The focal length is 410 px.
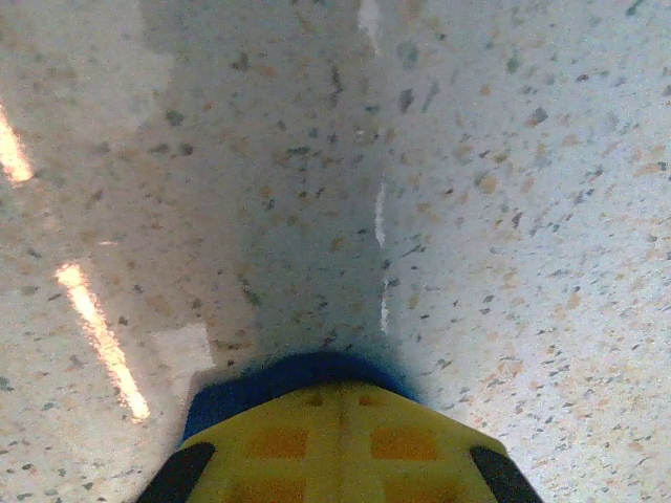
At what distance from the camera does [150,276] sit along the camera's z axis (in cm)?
7.2

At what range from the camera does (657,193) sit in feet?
0.273

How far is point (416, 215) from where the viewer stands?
0.250 ft

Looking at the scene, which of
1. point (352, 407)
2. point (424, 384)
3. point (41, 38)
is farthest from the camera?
point (424, 384)

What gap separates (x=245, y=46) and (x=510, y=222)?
0.189 feet

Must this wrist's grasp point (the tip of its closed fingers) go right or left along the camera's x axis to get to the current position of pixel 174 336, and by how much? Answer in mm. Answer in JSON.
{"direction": "left", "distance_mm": 33}

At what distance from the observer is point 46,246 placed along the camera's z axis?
0.067 meters

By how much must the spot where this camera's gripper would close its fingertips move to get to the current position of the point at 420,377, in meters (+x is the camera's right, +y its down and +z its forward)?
(0.019, -0.004, 0.004)

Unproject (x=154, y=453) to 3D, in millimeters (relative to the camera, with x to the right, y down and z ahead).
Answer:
(-42, 47, 93)

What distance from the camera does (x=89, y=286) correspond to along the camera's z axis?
0.071 m

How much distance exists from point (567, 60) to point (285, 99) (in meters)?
0.047

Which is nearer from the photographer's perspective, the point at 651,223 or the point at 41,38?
the point at 41,38

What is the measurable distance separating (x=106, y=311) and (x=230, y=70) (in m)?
0.048

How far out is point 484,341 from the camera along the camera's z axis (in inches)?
3.72

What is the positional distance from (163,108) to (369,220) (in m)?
0.038

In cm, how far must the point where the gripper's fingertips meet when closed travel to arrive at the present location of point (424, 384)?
2.1

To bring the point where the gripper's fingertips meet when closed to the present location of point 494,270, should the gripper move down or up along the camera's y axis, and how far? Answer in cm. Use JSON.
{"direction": "up", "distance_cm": 3.0}

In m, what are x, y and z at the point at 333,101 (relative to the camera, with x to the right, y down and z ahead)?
(0.000, -0.024, 0.064)

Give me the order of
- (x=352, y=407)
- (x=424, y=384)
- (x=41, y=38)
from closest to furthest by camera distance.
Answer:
(x=41, y=38)
(x=352, y=407)
(x=424, y=384)

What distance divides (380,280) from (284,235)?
2.2cm

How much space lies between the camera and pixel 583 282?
0.300ft

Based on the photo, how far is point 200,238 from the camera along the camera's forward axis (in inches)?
2.79

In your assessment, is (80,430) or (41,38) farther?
(80,430)

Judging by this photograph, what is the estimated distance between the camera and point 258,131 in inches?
2.53

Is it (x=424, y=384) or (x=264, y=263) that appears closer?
(x=264, y=263)

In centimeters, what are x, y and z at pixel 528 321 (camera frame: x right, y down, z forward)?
(4.5, 1.6, 9.4)

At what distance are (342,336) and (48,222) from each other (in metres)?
0.057
